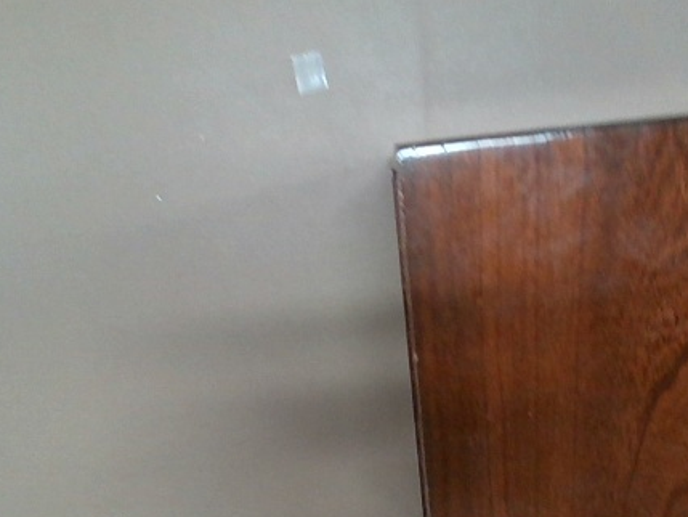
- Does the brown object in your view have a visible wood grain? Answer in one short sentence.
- Yes, wood grain is visible on its surface.
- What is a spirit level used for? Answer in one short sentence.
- A spirit level is used to check whether a surface is truly horizontal or vertical.
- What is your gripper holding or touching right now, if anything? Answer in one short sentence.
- I can't see my gripper in this view, so I can't tell whether it is holding or touching anything.
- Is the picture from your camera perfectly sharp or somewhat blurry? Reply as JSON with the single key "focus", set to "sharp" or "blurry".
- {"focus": "blurry"}
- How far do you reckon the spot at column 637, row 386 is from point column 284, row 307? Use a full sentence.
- Between the spot at column 637, row 386 and point column 284, row 307, the distance is 0.304 m.
